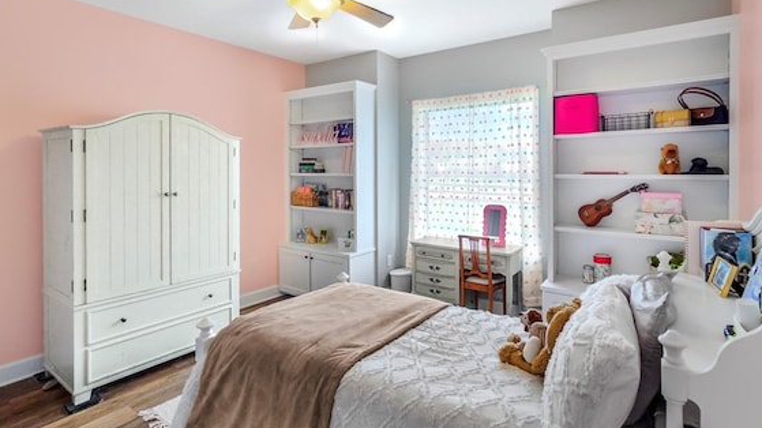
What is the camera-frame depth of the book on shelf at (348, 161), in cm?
438.3
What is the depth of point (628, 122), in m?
2.874
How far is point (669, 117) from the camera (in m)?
2.697
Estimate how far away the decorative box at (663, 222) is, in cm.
286.3
